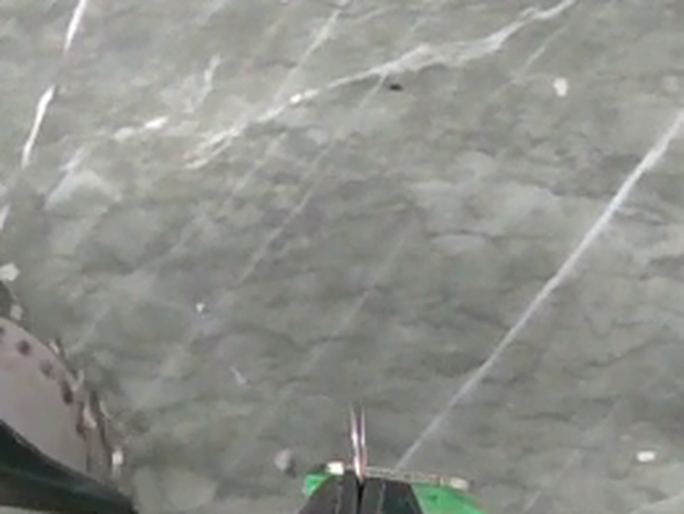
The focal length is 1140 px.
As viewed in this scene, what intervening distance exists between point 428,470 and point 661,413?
64 mm

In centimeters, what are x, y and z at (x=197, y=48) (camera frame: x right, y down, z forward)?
(-4.4, -6.4, 36.6)

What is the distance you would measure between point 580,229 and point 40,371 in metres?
0.154

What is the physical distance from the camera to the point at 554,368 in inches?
11.87

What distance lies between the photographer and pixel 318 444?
0.314 metres

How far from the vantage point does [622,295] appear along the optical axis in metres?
0.303

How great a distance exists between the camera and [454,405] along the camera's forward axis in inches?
12.07

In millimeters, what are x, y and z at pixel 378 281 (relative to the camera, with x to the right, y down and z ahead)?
(11, 7, 324)

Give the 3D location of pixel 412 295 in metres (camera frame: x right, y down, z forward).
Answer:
(0.020, 0.011, 0.320)

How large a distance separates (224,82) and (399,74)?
0.056 metres

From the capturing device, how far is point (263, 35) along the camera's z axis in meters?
0.361

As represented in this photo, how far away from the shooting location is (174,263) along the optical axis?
34.5 centimetres

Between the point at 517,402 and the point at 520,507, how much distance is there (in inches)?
1.10

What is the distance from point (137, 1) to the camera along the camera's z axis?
0.379 meters

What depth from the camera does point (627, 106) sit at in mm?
319

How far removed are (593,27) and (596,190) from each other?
0.163 ft

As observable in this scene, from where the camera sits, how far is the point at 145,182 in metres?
0.357
